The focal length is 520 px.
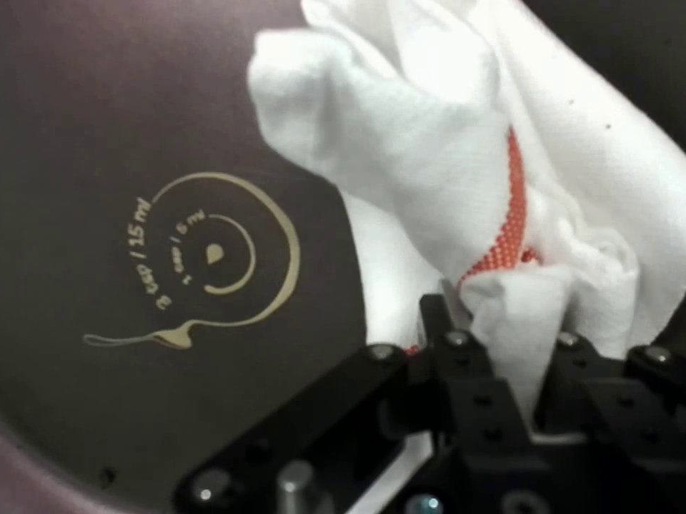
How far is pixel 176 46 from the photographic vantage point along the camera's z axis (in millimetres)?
172

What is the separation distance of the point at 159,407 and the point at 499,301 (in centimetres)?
14.3

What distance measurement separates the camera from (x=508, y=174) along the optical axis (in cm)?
14.1

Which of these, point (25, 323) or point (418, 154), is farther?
point (25, 323)

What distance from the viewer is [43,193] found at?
0.191 meters

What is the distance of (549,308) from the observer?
0.125 metres

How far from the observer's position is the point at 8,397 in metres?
0.215

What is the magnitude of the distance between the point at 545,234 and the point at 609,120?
35mm

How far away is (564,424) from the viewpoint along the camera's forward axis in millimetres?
110

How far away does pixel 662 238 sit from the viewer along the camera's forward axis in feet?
0.441

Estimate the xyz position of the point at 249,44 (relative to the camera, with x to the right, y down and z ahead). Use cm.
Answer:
(-2.9, -6.7, 16.8)

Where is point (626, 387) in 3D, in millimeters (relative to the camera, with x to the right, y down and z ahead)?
(55, 25, 97)

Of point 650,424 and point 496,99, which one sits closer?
point 650,424

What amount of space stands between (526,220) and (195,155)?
110 mm

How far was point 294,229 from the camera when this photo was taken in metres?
0.182

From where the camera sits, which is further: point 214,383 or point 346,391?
point 214,383

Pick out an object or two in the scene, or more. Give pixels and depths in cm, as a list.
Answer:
- pan (53,143): 18.6 cm
- towel (417,157): 14.3 cm
